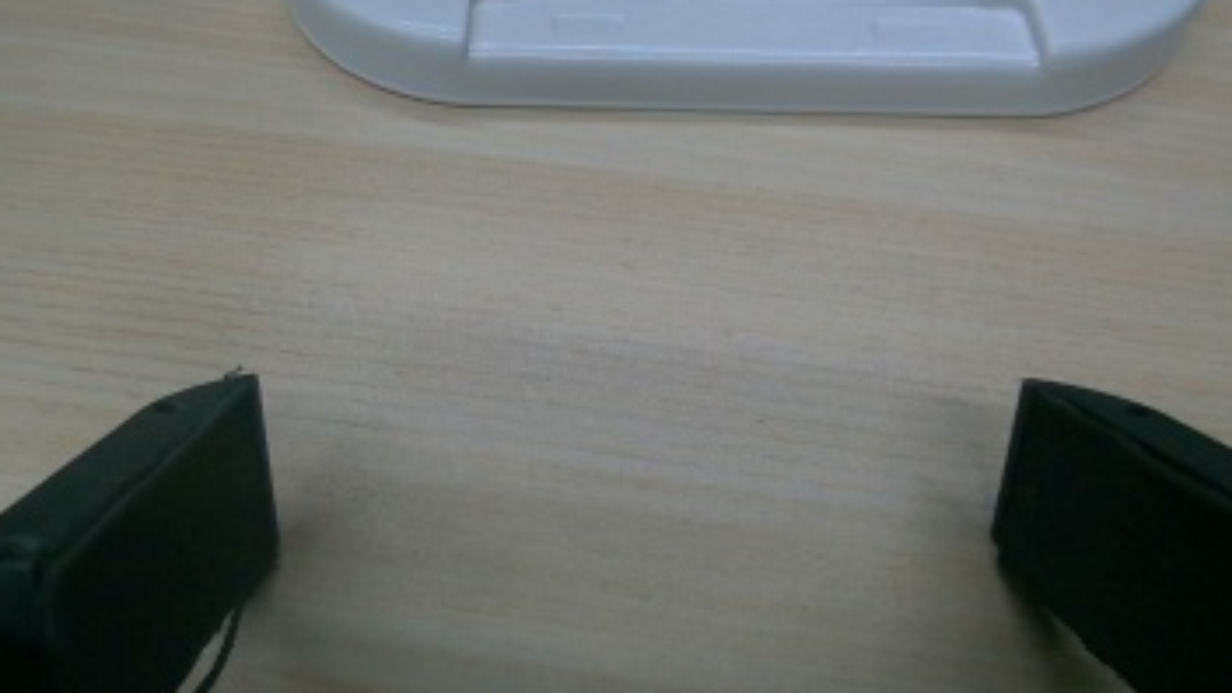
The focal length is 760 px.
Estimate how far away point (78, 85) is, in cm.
13.5
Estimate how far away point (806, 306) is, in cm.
11.3
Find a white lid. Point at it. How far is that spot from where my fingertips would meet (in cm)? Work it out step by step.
Where the fingertips would meet: pixel (622, 397), depth ≈ 11.2 cm
White lid: pixel (761, 22), depth ≈ 12.7 cm
Ahead = object depth − fingertip depth = 12.7 − 11.2 = 1.5 cm
Right of the fingertips ≈ 2.4 cm
Down from the fingertips ≈ -6.2 cm
Straight-line distance = √(ahead² + right² + down²) = √(1.5² + 2.4² + (-6.2)²) = 6.8 cm
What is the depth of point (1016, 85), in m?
0.12
